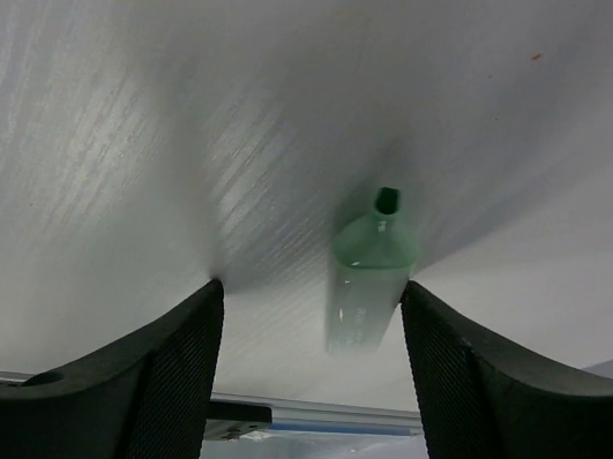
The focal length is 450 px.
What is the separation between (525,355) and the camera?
87 millimetres

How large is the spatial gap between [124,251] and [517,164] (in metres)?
0.107

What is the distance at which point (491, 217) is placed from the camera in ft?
0.416

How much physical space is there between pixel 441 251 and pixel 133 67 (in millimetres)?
102

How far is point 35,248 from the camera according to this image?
0.124 meters

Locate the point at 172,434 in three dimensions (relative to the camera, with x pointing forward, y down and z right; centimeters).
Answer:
(10.0, 4.6, -3.0)

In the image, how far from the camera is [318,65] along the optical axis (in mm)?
81

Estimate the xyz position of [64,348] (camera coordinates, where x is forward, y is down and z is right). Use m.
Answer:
(0.190, 0.050, -0.102)

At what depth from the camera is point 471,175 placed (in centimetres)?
11.0

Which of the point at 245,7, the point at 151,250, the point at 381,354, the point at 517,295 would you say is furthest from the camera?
the point at 381,354

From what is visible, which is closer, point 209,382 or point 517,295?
point 209,382

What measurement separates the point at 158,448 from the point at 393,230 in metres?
0.076

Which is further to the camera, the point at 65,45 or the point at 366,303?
the point at 366,303

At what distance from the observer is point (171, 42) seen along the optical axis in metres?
0.075

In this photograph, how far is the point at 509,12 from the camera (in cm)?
7.4

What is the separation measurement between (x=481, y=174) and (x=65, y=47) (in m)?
0.092

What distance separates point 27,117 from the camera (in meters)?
0.086

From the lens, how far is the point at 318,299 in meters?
0.163

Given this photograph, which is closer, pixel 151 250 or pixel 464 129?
pixel 464 129

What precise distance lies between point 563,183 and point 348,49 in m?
0.073

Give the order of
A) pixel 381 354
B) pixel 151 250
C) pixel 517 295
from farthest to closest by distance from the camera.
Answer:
pixel 381 354, pixel 517 295, pixel 151 250

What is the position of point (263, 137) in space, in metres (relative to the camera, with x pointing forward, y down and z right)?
(0.095, -0.019, -0.009)
